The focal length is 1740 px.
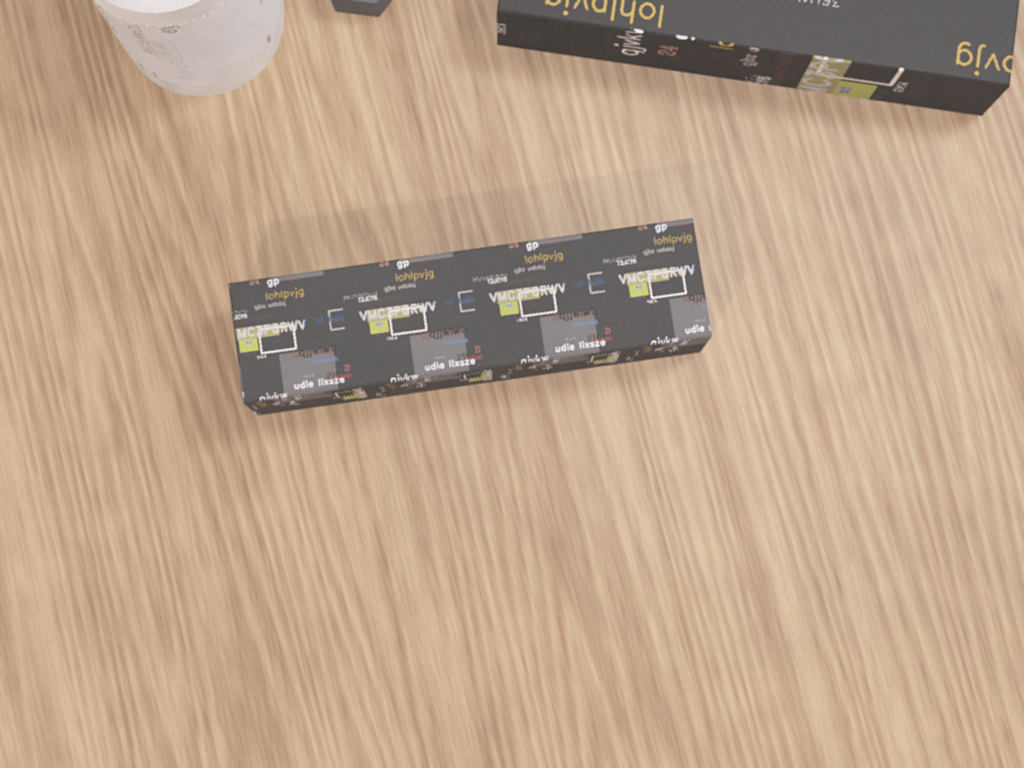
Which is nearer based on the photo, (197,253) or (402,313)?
(402,313)

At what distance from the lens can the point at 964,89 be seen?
694 millimetres

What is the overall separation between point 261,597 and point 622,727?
15.3 centimetres

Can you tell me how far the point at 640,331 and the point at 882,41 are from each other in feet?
0.494

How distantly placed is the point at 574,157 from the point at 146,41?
17.9 centimetres

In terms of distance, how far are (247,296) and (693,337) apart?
0.172 meters

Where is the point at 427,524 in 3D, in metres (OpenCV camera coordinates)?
(-0.034, 0.056, 0.700)

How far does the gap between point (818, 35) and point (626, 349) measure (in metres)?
0.146

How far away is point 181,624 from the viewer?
0.694m

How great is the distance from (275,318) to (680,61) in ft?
0.646

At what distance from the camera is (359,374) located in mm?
665

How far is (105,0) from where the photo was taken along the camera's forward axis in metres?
0.625

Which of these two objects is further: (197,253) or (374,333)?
(197,253)

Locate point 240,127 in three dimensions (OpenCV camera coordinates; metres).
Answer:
(-0.113, -0.106, 0.722)

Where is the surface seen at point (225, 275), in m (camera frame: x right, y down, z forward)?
(-0.117, -0.044, 0.714)

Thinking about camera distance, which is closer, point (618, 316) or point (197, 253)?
point (618, 316)

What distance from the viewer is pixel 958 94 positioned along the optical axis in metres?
0.701

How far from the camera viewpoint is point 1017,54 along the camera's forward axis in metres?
0.728

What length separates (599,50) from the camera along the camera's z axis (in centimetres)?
71.4

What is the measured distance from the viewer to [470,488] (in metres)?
0.702

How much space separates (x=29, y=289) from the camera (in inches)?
28.05
